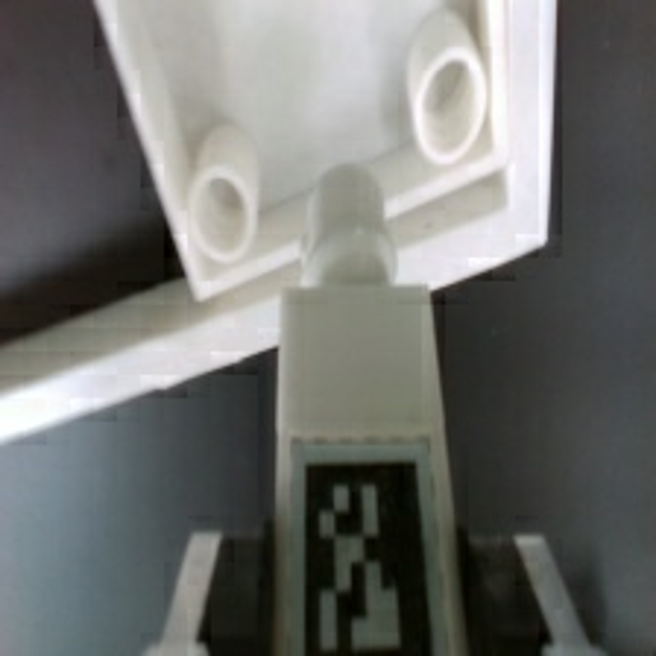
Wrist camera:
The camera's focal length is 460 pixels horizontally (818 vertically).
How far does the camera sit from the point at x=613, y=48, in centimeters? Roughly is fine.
Roughly 24 centimeters from the viewpoint.

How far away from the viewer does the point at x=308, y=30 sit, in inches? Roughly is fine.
Roughly 9 inches from the viewpoint.

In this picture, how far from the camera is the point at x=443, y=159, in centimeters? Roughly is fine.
It's roughly 22 centimeters from the lens.

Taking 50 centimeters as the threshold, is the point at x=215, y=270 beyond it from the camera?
no

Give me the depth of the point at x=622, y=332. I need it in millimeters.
309 millimeters.

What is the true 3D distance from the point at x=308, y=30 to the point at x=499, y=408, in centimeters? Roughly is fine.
Looks like 20 centimeters.

